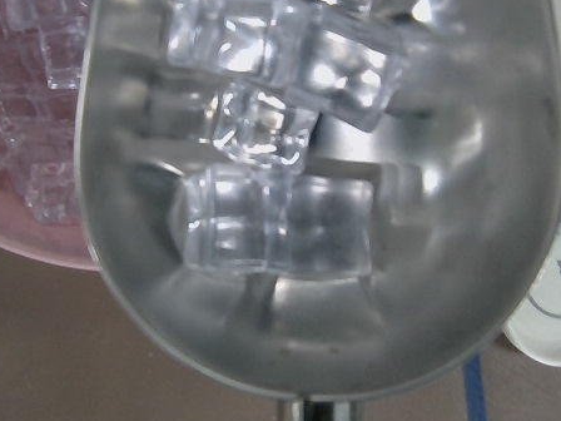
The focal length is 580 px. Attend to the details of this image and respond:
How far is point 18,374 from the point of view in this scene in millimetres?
269

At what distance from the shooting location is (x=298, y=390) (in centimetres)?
11.2

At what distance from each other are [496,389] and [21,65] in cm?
27.3

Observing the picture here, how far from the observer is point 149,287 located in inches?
4.74

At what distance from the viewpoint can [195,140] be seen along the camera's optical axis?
0.129 metres

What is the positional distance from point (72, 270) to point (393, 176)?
19.0cm

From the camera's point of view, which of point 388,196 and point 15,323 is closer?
point 388,196

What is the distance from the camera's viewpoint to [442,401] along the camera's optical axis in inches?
11.89

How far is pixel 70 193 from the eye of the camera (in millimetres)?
218

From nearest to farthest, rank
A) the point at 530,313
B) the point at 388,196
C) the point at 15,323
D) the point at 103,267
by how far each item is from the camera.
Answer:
the point at 103,267
the point at 388,196
the point at 15,323
the point at 530,313

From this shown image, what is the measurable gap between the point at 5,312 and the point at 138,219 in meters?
0.185

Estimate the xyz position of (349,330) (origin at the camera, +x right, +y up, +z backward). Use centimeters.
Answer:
(1.5, -2.5, -12.5)

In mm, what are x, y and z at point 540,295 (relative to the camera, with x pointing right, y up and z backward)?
(137, -44, -312)

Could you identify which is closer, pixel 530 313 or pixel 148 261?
pixel 148 261

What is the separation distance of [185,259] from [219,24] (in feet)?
0.173

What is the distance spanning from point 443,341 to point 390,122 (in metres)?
0.051

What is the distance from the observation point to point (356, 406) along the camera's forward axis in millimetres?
115

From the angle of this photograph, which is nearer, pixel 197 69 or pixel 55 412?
pixel 197 69

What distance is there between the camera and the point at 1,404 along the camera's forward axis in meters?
0.268

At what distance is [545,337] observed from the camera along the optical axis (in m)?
0.309

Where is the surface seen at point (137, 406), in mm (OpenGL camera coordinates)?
(-68, -93, -278)

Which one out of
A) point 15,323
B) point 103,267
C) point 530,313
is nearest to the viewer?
point 103,267
